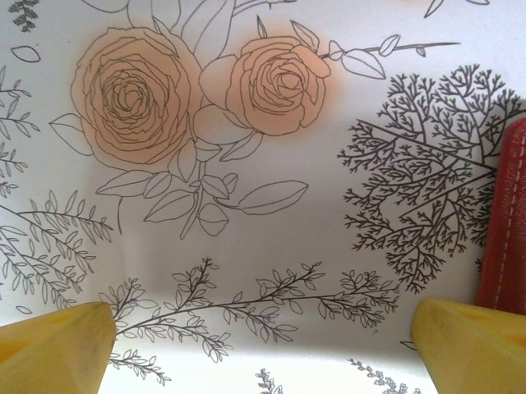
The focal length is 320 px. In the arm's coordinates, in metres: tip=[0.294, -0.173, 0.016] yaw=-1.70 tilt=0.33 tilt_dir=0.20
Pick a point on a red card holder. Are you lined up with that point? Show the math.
Red card holder: pixel (503, 279)
Going straight down, the gripper lands at: (273, 308)
Offset right in the image ≈ 0.063 m
Offset up in the image ≈ 0.012 m
Image right, in the arm's axes = (cos(yaw), sin(yaw)) = (cos(-1.70), sin(-1.70)) = (-0.129, -0.992)
Image up, in the arm's axes = (-sin(yaw), cos(yaw)) = (0.992, -0.129)
Move = offset right * image right + offset up * image up = 0.063 * (-0.129, -0.992) + 0.012 * (0.992, -0.129) = (0.004, -0.064) m
Goal = tip + move = (0.294, -0.173) + (0.004, -0.064) = (0.298, -0.237) m
Distance to move = sqrt(0.004^2 + (-0.064)^2) = 0.064 m
Lined up (within 0.02 m)? 0.064 >= 0.02, so no
